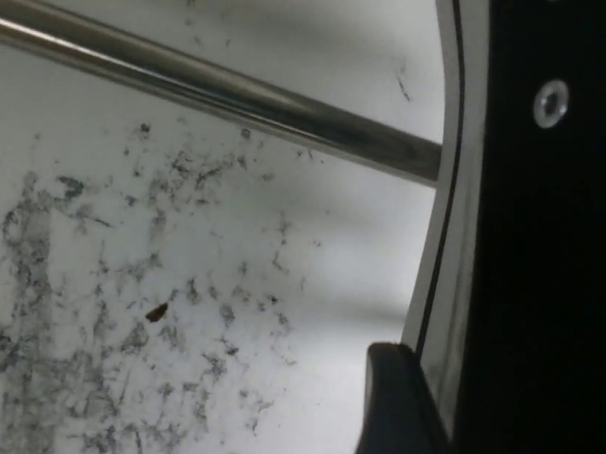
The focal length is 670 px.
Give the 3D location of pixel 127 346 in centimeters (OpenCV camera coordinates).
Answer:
(-5.4, 3.7, 20.1)

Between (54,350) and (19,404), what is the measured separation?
0.017m

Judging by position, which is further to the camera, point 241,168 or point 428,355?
point 241,168

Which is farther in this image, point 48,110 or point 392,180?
point 392,180

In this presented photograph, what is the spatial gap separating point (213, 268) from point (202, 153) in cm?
3.8

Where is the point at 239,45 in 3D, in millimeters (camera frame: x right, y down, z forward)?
(-22, -62, 230)

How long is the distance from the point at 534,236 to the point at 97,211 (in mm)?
132

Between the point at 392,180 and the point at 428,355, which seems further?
the point at 392,180

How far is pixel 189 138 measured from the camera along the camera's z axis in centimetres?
21.8

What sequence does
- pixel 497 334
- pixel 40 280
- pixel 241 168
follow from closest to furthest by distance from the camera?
pixel 497 334
pixel 40 280
pixel 241 168

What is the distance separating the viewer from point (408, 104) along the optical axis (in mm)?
258

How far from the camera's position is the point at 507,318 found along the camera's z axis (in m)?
0.122

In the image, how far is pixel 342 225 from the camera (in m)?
0.239

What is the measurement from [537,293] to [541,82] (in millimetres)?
37

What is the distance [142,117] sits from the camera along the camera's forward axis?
0.212 metres

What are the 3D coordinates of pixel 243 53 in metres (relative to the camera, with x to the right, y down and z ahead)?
(-0.021, -0.060, 0.230)

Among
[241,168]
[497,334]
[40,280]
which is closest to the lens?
[497,334]

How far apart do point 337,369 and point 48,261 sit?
103 millimetres

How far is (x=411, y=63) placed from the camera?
0.260 metres

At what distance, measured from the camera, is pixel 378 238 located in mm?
244

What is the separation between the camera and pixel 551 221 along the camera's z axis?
11.7 centimetres

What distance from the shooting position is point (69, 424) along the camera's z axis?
0.191 metres
